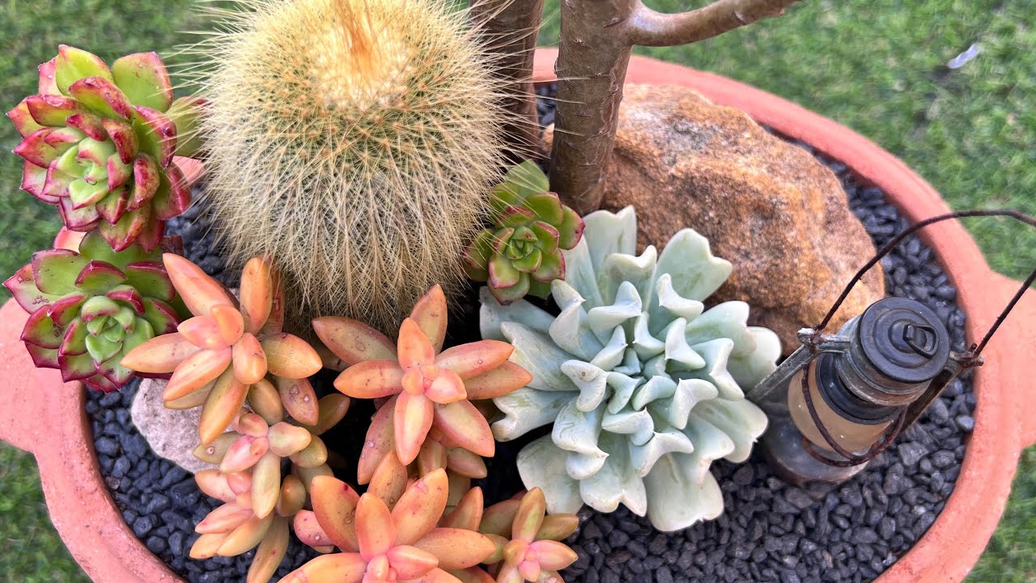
The image puts the large tan rock near 742,206 at a depth of eighteen inches.
Checking the miniature lantern near 854,389 against point 976,123, the farther from the camera turns out to be point 976,123.
The estimated distance from the large tan rock near 742,206 to the miniature lantern near 854,389 is four inches.
The camera sees point 251,151 at a depth of fifteen inches.
The image puts point 783,191 at a depth of eighteen inches.
The z-distance from the camera to point 934,449 is eighteen inches.
Point 783,191 lies at a distance from point 934,449 of about five inches.
The distance separating point 251,151 and point 976,123 is roughly seventeen inches.
